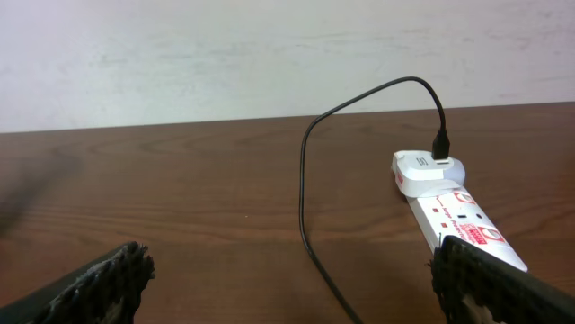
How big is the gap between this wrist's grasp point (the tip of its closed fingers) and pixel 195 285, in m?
0.224

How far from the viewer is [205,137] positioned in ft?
1.855

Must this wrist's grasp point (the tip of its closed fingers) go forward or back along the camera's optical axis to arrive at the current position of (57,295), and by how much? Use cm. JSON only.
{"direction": "back", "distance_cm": 3.5}

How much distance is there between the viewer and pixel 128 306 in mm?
80

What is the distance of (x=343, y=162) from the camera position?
1.442ft

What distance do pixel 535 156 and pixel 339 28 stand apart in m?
0.372

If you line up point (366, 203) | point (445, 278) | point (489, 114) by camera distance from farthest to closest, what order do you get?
point (489, 114), point (366, 203), point (445, 278)

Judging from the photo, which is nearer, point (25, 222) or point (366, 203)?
point (366, 203)

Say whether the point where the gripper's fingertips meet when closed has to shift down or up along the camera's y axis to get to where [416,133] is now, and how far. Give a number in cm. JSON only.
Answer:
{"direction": "up", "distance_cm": 8.0}

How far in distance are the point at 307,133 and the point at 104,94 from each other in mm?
442

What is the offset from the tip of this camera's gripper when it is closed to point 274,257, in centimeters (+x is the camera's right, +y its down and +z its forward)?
(-1.0, 6.6, 20.6)

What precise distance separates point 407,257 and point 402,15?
0.429m

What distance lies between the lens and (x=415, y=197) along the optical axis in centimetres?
33.1

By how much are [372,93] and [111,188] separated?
495 millimetres

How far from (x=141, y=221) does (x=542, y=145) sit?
23.43 inches

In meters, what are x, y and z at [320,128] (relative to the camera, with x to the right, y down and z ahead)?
(0.067, -0.060, 0.548)

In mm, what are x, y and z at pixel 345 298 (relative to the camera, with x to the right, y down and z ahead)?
(54, 122, 257)

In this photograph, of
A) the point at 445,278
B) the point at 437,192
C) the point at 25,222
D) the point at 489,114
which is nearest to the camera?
the point at 445,278

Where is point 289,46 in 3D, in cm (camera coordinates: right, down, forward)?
(0.9, -21.5, 55.0)

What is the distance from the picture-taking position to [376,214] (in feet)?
1.112

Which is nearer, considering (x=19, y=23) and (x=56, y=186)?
(x=56, y=186)

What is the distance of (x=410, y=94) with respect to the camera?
58.5cm

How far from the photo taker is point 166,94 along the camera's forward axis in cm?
60.8

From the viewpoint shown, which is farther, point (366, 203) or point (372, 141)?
point (372, 141)

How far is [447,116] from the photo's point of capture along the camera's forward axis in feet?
1.837

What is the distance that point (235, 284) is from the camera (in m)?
0.278

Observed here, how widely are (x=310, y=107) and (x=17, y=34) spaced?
583 millimetres
